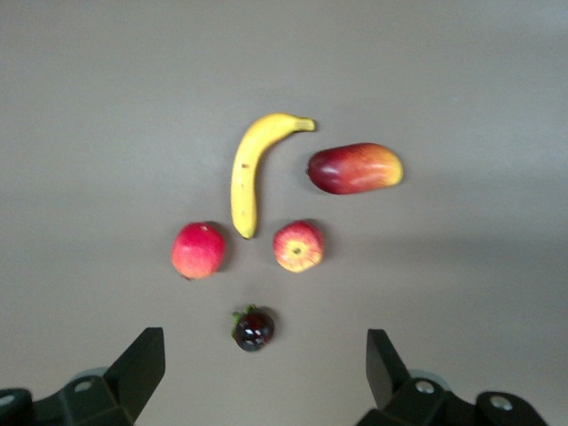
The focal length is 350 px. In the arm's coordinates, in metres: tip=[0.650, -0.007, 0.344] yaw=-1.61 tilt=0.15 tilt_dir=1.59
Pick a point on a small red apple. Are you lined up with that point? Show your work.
Small red apple: pixel (298, 244)
Going straight down, the gripper lands at: (313, 242)
Gap right in the image ≈ -0.019 m
Gap up in the image ≈ -0.002 m
Image right, in the arm's axes = (cos(yaw), sin(yaw)) = (cos(-1.61), sin(-1.61)) = (-0.039, -0.999)
Image up, in the arm's axes = (-sin(yaw), cos(yaw)) = (0.999, -0.039)
Move = gap right * image right + gap up * image up = -0.019 * (-0.039, -0.999) + (-0.002) * (0.999, -0.039) = (-0.001, 0.019) m
Target = tip + move = (0.650, -0.007) + (-0.001, 0.019) = (0.649, 0.012) m
Distance to move = sqrt((-0.001)^2 + 0.019^2) = 0.019 m
Lined up (within 0.02 m)? 0.019 < 0.02, so yes
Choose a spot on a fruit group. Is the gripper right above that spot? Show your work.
Fruit group: pixel (358, 168)
Going straight down, the gripper lands at: (313, 242)
Gap right in the image ≈ 0.057 m
Gap up in the image ≈ 0.095 m
Image right, in the arm's axes = (cos(yaw), sin(yaw)) = (cos(-1.61), sin(-1.61)) = (-0.039, -0.999)
Image up, in the arm's axes = (-sin(yaw), cos(yaw)) = (0.999, -0.039)
Move = gap right * image right + gap up * image up = 0.057 * (-0.039, -0.999) + 0.095 * (0.999, -0.039) = (0.093, -0.061) m
Target = tip + move = (0.650, -0.007) + (0.093, -0.061) = (0.743, -0.068) m
Distance to move = sqrt(0.093^2 + (-0.061)^2) = 0.111 m
Lined up (within 0.02 m)? 0.111 >= 0.02, so no
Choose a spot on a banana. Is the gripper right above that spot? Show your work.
Banana: pixel (271, 128)
Going straight down, the gripper lands at: (313, 242)
Gap right in the image ≈ -0.057 m
Gap up in the image ≈ 0.153 m
Image right, in the arm's axes = (cos(yaw), sin(yaw)) = (cos(-1.61), sin(-1.61)) = (-0.039, -0.999)
Image up, in the arm's axes = (-sin(yaw), cos(yaw)) = (0.999, -0.039)
Move = gap right * image right + gap up * image up = -0.057 * (-0.039, -0.999) + 0.153 * (0.999, -0.039) = (0.155, 0.051) m
Target = tip + move = (0.650, -0.007) + (0.155, 0.051) = (0.805, 0.044) m
Distance to move = sqrt(0.155^2 + 0.051^2) = 0.163 m
Lined up (within 0.02 m)? 0.163 >= 0.02, so no
